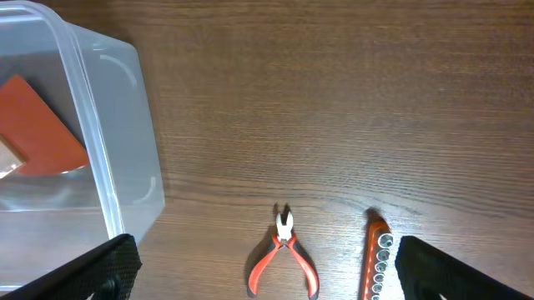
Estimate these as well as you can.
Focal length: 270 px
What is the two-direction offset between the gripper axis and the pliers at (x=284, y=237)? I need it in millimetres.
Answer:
right 20, down 124
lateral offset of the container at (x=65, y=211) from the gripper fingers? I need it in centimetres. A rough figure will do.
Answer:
left 22
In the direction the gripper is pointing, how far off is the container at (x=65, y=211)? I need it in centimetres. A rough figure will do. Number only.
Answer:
16
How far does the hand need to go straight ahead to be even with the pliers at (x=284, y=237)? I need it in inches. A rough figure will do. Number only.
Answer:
6
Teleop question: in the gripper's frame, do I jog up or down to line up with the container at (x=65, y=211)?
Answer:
down
